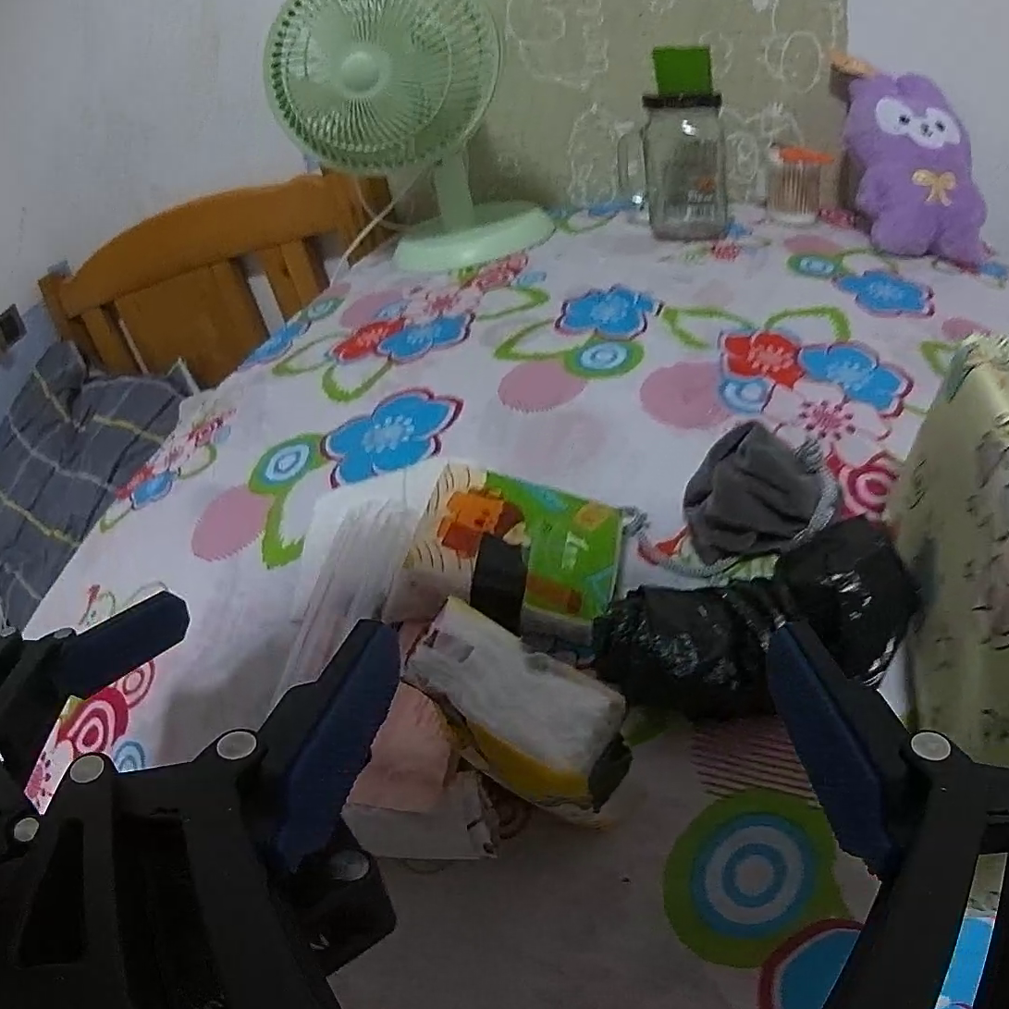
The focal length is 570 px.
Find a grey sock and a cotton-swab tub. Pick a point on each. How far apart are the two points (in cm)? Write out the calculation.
Grey sock: at (757, 498), depth ≈ 19.2 cm
Cotton-swab tub: at (794, 192), depth ≈ 48.9 cm
Difference in the image plane ≈ 32.8 cm
Depth difference = 48.9 - 19.2 = 29.7 cm
Straight-line distance = √(difference in the image plane² + depth difference²) = √(32.8² + 29.7²) = 44.2 cm
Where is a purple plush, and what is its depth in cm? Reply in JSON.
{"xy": [919, 160], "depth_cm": 39.4}
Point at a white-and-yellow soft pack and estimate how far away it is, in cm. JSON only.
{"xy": [522, 706], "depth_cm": 11.1}
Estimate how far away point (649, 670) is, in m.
0.162
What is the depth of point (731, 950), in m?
0.115
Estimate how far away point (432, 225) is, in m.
0.573
